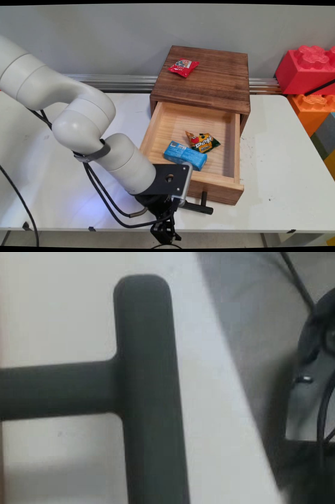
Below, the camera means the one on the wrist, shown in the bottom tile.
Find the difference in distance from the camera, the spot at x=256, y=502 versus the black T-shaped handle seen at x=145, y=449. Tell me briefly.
Roughly 80 mm.

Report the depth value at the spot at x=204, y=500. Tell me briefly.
About 239 mm from the camera.

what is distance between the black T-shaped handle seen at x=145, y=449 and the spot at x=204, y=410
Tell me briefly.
Straight line: 91 mm.

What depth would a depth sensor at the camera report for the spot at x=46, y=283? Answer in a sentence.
Its depth is about 262 mm.

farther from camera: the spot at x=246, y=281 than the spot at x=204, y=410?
Yep

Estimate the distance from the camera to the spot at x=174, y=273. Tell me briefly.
Roughly 262 mm.

